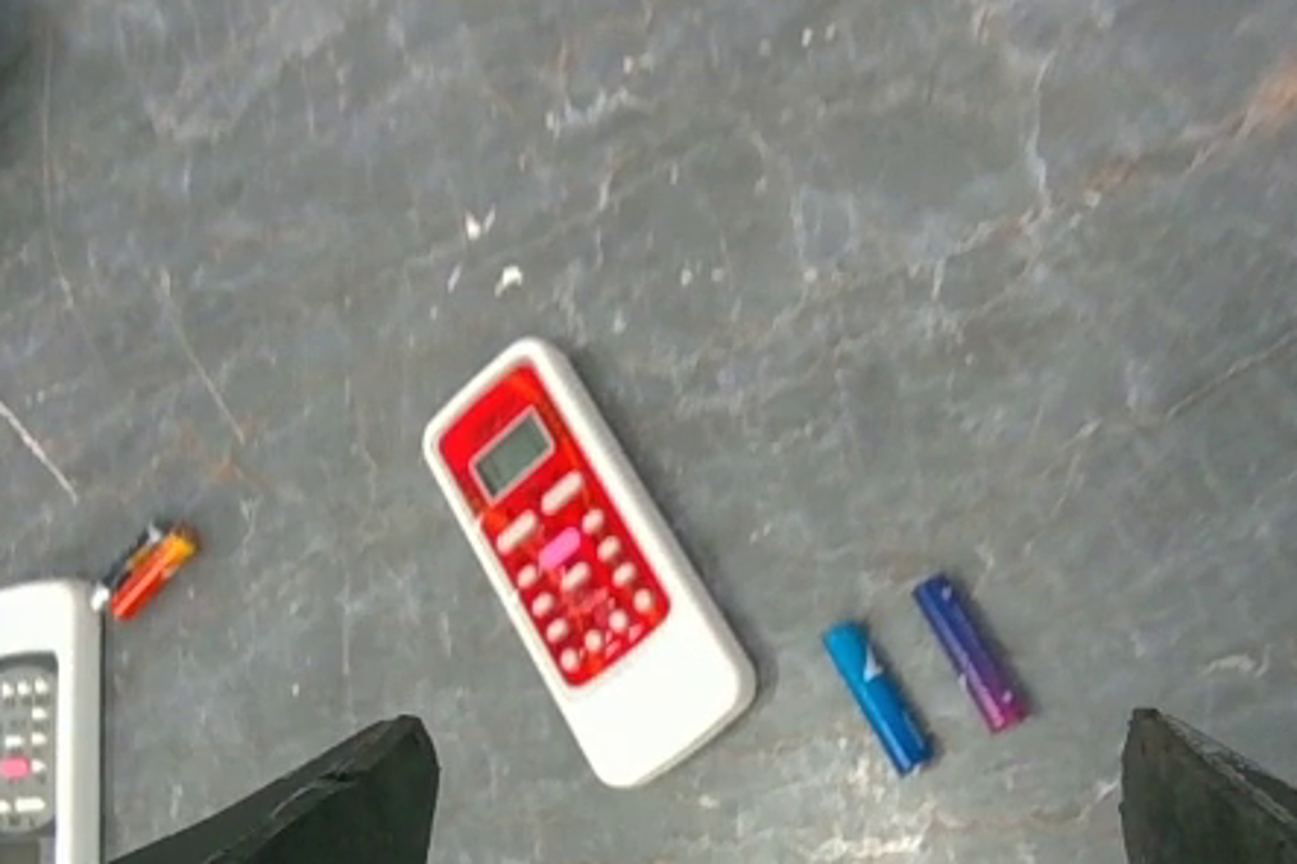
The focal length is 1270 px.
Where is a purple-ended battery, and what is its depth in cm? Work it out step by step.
Position in the image: (993, 686)
Edges: (928, 582), (1014, 725)
Size in pixels = sqrt((1014 - 928)**2 + (725 - 582)**2) = 167 px
True size ~ 4.3 cm
Depth = focal length * true size / size in pixels = 1270 * 4.3 / 167 = 32.7 cm
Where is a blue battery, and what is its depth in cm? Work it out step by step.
Position in the image: (847, 642)
Edges: (836, 625), (918, 766)
Size in pixels = sqrt((918 - 836)**2 + (766 - 625)**2) = 163 px
True size ~ 4.3 cm
Depth = focal length * true size / size in pixels = 1270 * 4.3 / 163 = 33.5 cm
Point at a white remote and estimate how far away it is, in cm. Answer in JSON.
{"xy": [36, 666], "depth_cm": 45.8}
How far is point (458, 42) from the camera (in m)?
0.425
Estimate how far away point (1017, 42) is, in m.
0.341
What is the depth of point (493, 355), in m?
0.405
